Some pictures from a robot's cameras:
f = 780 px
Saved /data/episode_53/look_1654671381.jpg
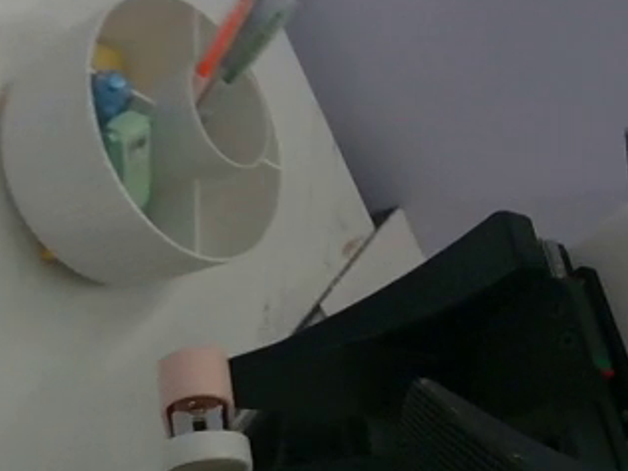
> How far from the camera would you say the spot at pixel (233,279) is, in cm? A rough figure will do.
56 centimeters
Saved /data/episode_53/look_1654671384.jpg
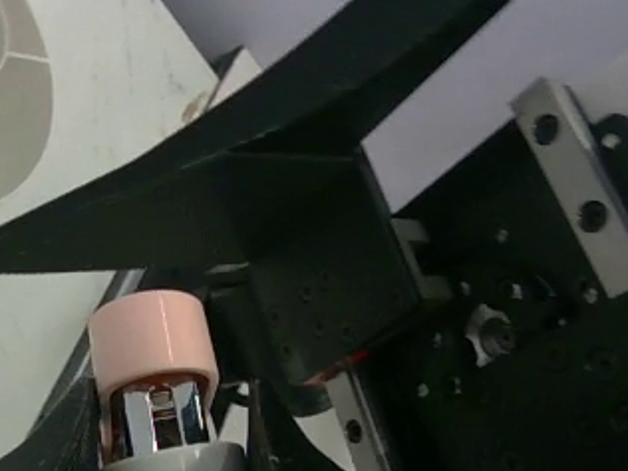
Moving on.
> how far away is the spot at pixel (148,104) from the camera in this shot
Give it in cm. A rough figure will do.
56 centimeters
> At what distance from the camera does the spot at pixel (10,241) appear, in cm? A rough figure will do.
16 centimeters
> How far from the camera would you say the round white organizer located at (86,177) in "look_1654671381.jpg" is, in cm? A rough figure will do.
36 centimeters
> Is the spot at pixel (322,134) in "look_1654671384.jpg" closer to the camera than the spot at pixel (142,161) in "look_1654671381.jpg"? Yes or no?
Yes
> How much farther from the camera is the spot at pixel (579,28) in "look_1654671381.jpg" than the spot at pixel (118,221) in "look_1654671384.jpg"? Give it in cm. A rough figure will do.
49 centimeters
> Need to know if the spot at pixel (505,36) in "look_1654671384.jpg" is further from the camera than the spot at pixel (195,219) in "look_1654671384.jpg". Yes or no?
Yes
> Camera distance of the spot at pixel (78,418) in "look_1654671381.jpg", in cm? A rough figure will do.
41 centimeters
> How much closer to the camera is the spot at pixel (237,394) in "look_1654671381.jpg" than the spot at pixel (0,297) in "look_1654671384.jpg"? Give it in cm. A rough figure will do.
16 centimeters
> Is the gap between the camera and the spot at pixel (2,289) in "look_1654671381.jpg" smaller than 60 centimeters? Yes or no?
Yes
